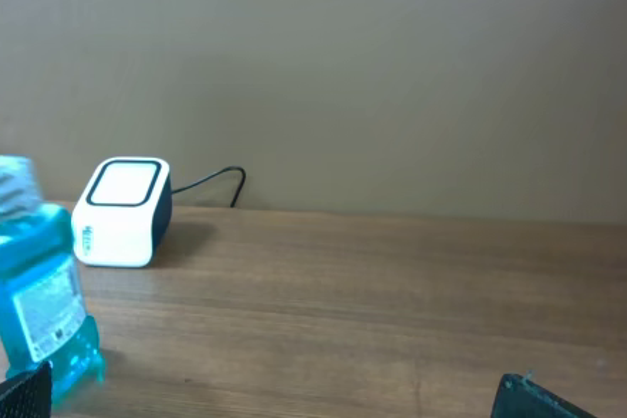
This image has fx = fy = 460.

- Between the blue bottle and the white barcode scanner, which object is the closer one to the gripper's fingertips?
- the blue bottle
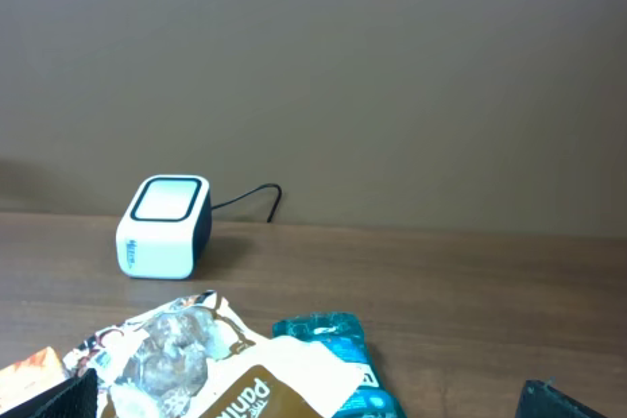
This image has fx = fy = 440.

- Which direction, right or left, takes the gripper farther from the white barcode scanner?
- right
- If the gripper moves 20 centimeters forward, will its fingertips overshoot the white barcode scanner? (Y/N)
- N
